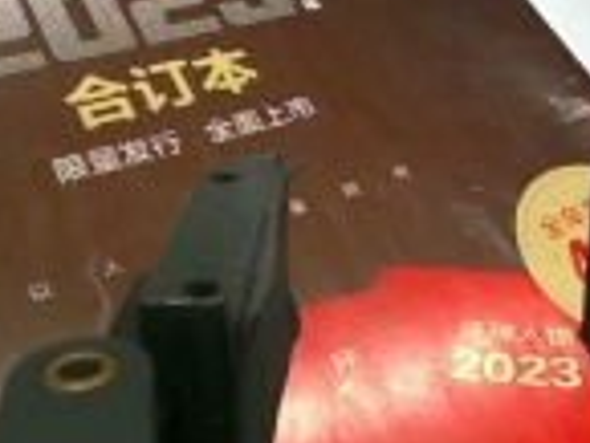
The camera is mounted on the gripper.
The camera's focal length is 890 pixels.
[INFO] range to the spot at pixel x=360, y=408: 16 cm
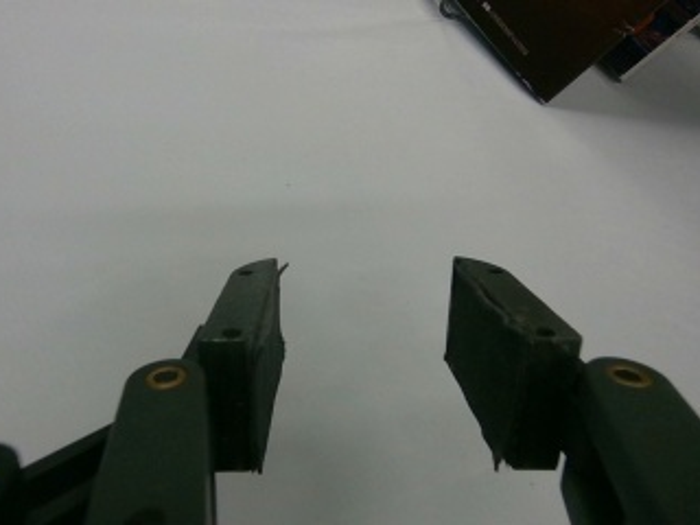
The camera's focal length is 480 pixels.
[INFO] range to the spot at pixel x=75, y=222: 15 cm
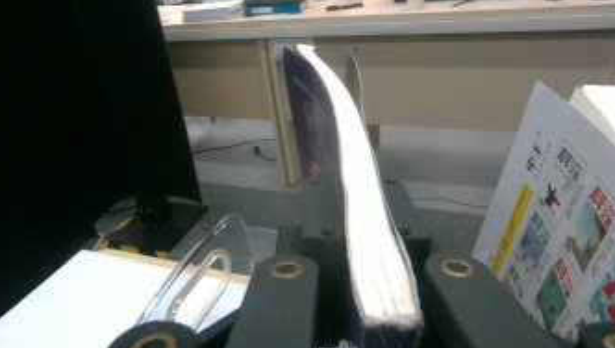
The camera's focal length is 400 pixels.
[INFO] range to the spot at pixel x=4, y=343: 43 cm
